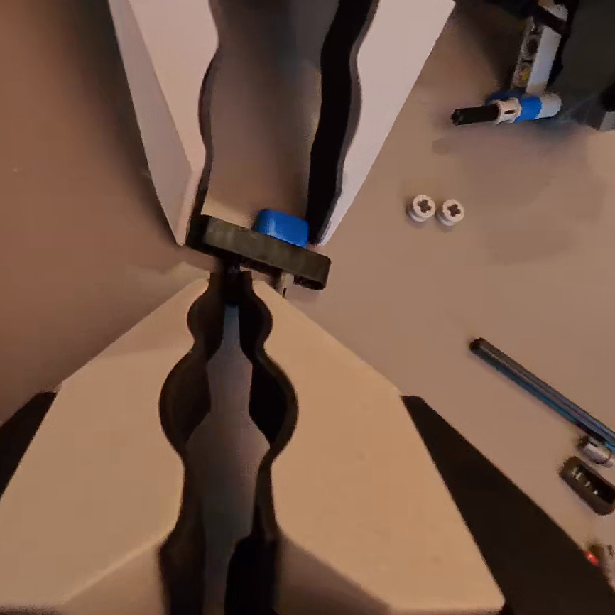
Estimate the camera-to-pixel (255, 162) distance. 17.2 cm
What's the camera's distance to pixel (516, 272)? 19.6 cm
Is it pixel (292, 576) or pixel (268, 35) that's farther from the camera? Pixel (268, 35)
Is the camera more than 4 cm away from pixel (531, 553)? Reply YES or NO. YES
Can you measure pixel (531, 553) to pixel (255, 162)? 13.0 cm
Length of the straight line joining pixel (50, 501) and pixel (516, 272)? 16.4 cm
